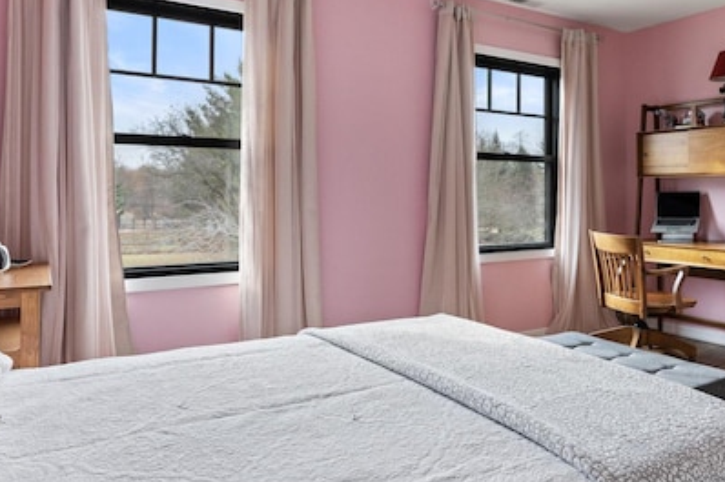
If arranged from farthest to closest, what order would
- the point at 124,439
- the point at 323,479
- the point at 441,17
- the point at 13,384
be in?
the point at 441,17, the point at 13,384, the point at 124,439, the point at 323,479

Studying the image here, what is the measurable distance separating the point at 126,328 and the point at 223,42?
156cm

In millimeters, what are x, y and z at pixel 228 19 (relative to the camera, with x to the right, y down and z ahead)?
(-707, -1205, 3350)

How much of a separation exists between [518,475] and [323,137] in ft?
8.96

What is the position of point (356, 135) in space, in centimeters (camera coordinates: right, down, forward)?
(-3, -63, 363)

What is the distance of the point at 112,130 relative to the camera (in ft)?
9.84

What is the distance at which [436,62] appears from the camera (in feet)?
12.6

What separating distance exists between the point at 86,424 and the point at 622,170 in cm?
444

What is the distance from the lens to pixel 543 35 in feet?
14.2

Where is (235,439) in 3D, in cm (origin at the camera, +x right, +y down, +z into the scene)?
(-25, 40, 129)

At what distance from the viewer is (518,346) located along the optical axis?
189cm

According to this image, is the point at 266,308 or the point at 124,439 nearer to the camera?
the point at 124,439

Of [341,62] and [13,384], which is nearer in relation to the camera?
[13,384]

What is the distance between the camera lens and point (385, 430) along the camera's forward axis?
1296 mm

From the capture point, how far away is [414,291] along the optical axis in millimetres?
3897

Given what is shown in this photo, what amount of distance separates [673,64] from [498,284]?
7.24 ft

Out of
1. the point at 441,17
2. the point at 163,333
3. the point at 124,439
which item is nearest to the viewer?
the point at 124,439

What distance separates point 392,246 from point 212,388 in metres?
2.27

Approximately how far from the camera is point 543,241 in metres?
4.51

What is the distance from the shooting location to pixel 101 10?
295 cm

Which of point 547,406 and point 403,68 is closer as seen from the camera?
point 547,406

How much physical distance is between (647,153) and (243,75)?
295 centimetres

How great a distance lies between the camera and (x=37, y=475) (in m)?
1.16
